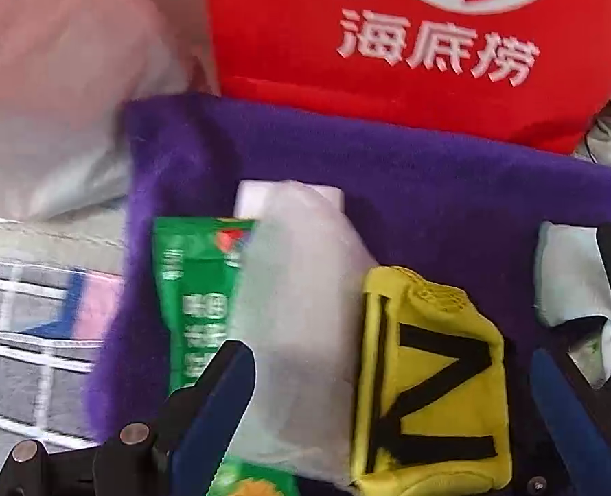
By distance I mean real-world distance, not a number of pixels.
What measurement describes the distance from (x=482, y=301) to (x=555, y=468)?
0.327 ft

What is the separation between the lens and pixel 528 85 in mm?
184

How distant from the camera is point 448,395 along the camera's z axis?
16.5 cm

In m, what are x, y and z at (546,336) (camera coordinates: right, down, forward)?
(0.129, 0.050, 0.199)

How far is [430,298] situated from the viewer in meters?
0.180

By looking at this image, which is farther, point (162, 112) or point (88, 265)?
point (88, 265)

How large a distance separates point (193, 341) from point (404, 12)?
0.165m

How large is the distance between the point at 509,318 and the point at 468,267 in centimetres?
3.6

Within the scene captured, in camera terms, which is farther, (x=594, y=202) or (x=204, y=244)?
(x=594, y=202)

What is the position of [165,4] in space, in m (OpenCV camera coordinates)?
(-0.082, -0.128, 0.193)

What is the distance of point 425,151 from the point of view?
0.722ft

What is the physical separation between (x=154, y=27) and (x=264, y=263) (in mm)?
139

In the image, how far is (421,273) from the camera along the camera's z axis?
8.48 inches

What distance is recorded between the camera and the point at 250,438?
13.7cm

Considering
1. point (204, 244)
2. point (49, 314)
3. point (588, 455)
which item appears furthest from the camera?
point (49, 314)

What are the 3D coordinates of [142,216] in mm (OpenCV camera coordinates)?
(-77, -14, 188)

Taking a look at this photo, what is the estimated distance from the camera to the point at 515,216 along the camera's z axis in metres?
0.229

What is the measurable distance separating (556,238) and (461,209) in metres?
0.059

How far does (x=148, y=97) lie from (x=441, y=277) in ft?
0.587

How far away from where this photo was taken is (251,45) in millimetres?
192

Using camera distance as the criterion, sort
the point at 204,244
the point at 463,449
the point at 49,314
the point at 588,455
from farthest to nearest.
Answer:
1. the point at 49,314
2. the point at 204,244
3. the point at 463,449
4. the point at 588,455

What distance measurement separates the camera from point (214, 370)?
0.101 metres
